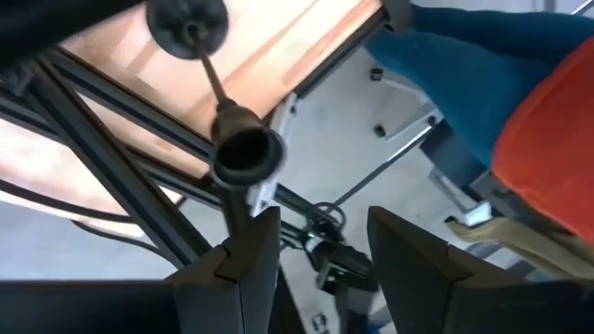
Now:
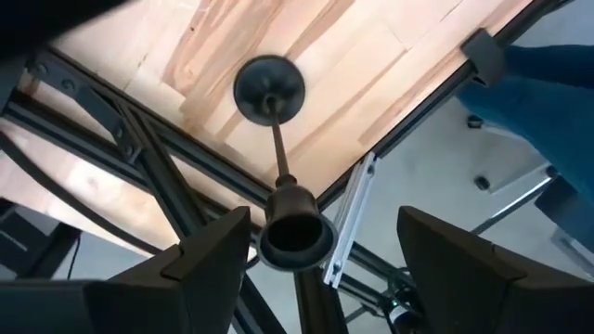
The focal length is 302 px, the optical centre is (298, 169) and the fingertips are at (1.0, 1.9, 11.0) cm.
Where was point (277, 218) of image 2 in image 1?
[225, 138]
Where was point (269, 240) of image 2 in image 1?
[219, 160]
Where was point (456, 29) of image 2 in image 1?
out of view
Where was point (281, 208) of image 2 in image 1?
[227, 128]
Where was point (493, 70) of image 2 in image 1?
[402, 19]
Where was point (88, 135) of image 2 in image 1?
out of view
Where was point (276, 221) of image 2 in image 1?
[225, 141]
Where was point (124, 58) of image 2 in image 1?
out of view
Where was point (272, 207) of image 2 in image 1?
[217, 130]
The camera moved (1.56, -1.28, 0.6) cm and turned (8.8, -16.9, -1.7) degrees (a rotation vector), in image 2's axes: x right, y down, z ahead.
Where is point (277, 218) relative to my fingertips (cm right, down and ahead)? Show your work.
Same point in image 1: (225, 138)
Lens distortion: small
With the camera's turn undone = (225, 138) rotated by (-8.8, 16.9, 1.7) degrees = (316, 184)
Parallax in x = 316 − 277 = 39 px
Pixels from centre = 316 − 298 = 18 px
Depth = (focal length × move right − pixels from centre × move ahead) / parallax = (302 × 1.56 − 18 × 0.6) / 39 = (471.12 − 10.8) / 39 = 460.32 / 39 = 11.8 cm
Right of the camera = (x − centre x) × depth / focal length = (277 − 298) × 11.8 / 302 = -0.8 cm
Down from the camera = (y − centre y) × depth / focal length = (218 − 169) × 11.8 / 302 = 1.9 cm
From the fingertips = (right, down, depth) − fingertips = (-0.8, 1.9, 11.8) − (1.0, 1.9, 11.0) = (-1.8, 0.0, 0.8) cm
Between the fingers? maybe
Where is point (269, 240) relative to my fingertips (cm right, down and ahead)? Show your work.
Same point in image 1: (219, 160)
Lens distortion: small
With the camera's turn undone = (219, 160) rotated by (-8.8, 16.9, 1.7) degrees = (309, 205)
Parallax in x = 309 − 269 = 40 px
Pixels from centre = 309 − 298 = 11 px
Depth = (focal length × move right − pixels from centre × move ahead) / parallax = (302 × 1.56 − 11 × 0.6) / 40 = (471.12 − 6.6) / 40 = 464.52 / 40 = 11.6 cm
Right of the camera = (x − centre x) × depth / focal length = (269 − 298) × 11.6 / 302 = -1.1 cm
Down from the camera = (y − centre y) × depth / focal length = (240 − 169) × 11.6 / 302 = 2.7 cm
From the fingertips = (right, down, depth) − fingertips = (-1.1, 2.7, 11.6) − (1.0, 1.9, 11.0) = (-2.1, 0.8, 0.6) cm
Between the fingers? maybe
